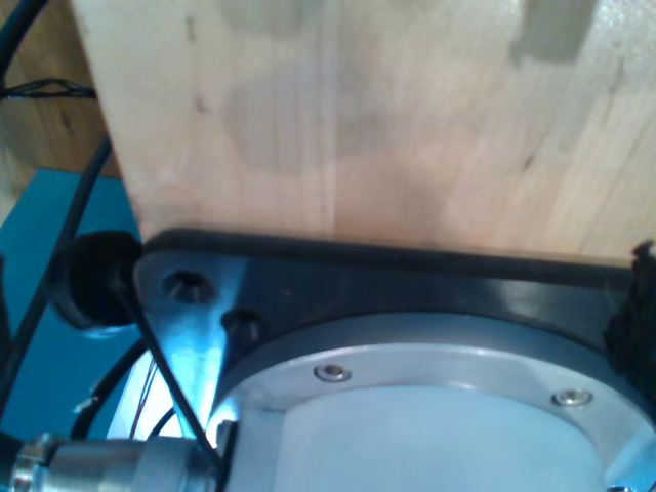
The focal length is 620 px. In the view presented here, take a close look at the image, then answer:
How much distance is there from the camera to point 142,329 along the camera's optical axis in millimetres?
149

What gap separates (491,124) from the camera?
4.29 inches

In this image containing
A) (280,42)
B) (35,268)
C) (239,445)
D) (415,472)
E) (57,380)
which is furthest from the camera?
(35,268)

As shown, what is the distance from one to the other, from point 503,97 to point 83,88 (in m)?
1.167

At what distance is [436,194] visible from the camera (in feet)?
0.401

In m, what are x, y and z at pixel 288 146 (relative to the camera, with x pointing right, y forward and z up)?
(-0.007, 0.117, 0.020)

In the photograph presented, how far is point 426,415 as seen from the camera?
13.3cm

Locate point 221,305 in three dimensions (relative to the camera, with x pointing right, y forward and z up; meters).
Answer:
(-0.025, 0.148, -0.013)

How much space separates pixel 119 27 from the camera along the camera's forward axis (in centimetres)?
10.4

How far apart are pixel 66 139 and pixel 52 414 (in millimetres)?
564

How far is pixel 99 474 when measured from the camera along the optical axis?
150 millimetres

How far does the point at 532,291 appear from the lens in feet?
0.434

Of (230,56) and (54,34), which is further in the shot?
(54,34)

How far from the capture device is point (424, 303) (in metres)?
0.136

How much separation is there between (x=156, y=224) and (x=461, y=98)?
7.1cm

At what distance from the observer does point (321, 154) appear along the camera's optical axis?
4.64 inches

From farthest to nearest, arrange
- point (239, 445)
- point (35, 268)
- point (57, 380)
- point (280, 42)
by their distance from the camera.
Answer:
point (35, 268) > point (57, 380) > point (239, 445) > point (280, 42)

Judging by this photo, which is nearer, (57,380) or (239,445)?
(239,445)

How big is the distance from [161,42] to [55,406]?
101.4cm

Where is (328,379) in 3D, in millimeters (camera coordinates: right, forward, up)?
(1, 144, -30)

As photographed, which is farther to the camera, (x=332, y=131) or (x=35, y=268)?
(x=35, y=268)

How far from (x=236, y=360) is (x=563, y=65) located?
0.315ft

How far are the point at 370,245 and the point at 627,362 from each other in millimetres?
61
